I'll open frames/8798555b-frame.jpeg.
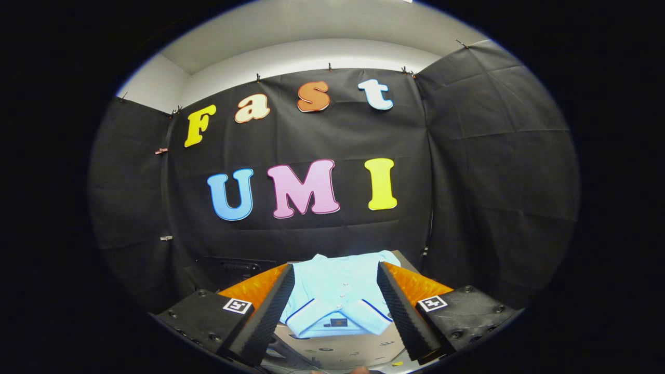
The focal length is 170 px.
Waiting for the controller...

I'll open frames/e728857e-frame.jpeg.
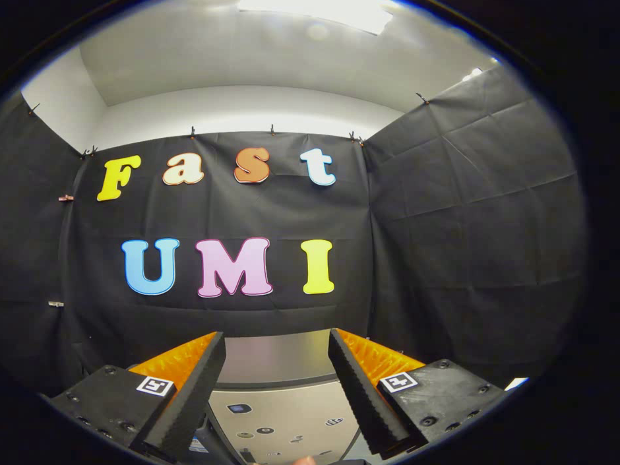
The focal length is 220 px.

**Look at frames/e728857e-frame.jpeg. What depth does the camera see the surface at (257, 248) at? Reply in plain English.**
Close to 102 centimetres.

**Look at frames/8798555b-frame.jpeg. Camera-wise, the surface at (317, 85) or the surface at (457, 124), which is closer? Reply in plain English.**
The surface at (457, 124) sits closer.

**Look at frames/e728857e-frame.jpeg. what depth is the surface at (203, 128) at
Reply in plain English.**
Around 113 centimetres.

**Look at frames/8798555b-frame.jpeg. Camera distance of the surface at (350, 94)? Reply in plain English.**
86 centimetres from the camera.

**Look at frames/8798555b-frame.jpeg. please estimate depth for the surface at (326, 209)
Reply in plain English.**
The depth is 88 centimetres.

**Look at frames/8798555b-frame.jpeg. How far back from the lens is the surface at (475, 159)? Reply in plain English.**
Roughly 59 centimetres.

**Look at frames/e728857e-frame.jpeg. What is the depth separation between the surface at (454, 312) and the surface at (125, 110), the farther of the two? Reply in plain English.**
Roughly 54 centimetres farther from the camera.

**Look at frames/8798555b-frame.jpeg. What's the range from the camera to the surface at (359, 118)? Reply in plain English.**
I'd estimate 87 centimetres.

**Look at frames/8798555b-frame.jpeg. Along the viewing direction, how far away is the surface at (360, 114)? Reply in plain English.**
Somewhere near 87 centimetres.

